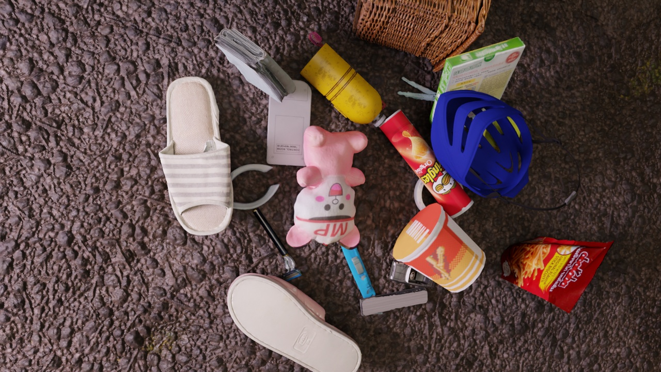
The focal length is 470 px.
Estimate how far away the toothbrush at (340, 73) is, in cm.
86.0
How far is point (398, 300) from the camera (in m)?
0.89
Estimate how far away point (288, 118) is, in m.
0.83
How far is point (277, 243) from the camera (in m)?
0.84
